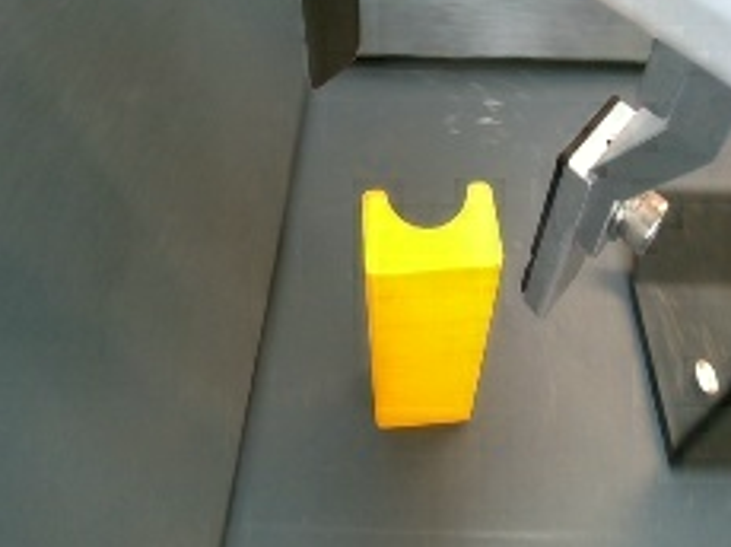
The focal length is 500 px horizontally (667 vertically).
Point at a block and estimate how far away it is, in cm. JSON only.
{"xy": [430, 294], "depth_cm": 17.8}
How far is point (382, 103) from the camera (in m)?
0.36
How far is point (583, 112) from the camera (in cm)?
35.2
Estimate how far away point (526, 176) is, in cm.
32.5
